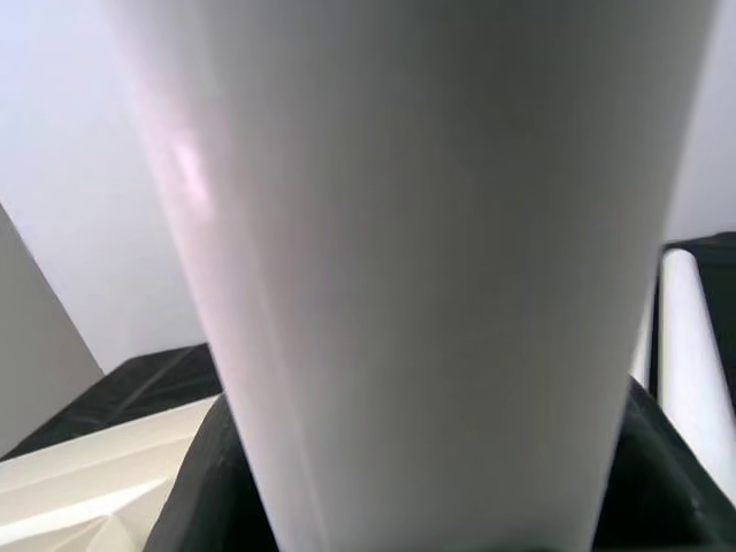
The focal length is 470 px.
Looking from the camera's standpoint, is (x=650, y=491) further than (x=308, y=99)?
Yes

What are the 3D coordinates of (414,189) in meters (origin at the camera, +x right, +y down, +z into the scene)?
(0.004, -0.007, 0.039)

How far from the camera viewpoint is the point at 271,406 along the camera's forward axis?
0.05 m

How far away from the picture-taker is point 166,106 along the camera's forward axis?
0.04m

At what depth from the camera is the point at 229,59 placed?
0.125 ft

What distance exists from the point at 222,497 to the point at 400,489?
0.02m

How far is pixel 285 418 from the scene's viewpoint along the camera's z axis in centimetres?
5.3

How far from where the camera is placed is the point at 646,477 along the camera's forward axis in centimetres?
6.3

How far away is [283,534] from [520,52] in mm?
64

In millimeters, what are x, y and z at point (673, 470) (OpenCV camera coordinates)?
(40, 27, 61)

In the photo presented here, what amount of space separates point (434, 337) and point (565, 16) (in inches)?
1.17

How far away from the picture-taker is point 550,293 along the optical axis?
0.05 metres

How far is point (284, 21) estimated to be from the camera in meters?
0.04

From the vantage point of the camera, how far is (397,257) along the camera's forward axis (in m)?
0.04

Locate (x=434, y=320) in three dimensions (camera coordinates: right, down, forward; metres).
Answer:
(0.006, 0.005, 0.045)

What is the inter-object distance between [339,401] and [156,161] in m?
0.03

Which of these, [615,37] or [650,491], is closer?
[615,37]

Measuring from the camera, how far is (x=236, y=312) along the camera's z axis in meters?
0.05

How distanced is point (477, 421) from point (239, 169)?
3.7 cm
